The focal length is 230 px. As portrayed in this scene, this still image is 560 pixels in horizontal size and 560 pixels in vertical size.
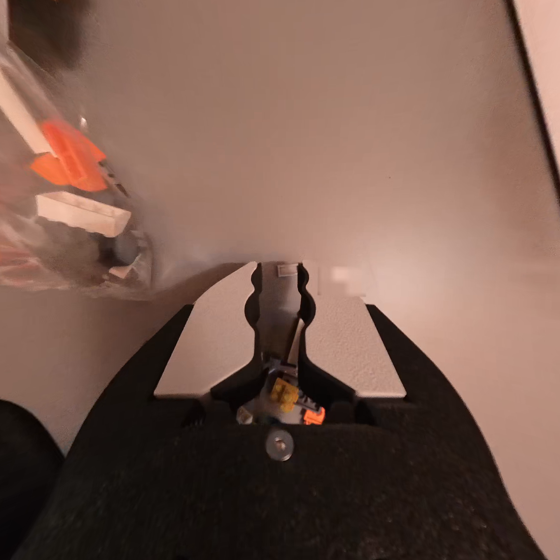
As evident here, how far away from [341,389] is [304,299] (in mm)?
44

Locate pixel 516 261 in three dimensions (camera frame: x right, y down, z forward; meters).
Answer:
(0.171, -0.013, 0.170)

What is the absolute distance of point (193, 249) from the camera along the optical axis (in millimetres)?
161

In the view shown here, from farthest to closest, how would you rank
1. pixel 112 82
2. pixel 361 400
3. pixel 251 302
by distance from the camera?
pixel 112 82 > pixel 251 302 > pixel 361 400

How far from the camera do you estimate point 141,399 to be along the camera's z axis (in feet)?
0.20

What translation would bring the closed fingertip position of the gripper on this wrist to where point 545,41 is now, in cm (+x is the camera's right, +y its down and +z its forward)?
(18.1, -15.4, 1.6)

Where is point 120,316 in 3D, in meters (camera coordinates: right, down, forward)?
(-0.109, 0.025, 0.161)

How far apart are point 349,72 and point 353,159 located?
2.30 inches

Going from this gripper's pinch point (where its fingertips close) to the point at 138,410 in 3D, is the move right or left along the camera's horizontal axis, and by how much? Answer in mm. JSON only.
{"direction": "left", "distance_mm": 36}

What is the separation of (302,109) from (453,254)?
0.15 meters

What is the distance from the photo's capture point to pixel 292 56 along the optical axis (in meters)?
0.16

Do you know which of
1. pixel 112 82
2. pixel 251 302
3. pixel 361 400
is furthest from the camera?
pixel 112 82

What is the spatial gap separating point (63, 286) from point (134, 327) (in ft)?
0.18

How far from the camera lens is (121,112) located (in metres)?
0.16

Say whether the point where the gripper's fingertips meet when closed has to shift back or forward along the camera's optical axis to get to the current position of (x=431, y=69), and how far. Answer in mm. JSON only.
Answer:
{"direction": "forward", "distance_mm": 18}

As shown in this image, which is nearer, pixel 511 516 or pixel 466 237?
pixel 511 516

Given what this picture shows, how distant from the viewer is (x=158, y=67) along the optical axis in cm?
15.5

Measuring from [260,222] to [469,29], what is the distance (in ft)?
0.65

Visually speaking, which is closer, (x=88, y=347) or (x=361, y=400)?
(x=361, y=400)

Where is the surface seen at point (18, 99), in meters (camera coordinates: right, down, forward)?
(-0.106, -0.073, 0.095)

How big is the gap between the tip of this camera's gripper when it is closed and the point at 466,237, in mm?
137

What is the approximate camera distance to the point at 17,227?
0.283ft

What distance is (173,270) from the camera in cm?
16.1

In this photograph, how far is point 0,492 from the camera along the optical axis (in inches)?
5.61

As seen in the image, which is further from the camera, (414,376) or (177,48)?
(177,48)

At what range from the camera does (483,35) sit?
0.534 ft

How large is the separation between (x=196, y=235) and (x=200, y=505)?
145 millimetres
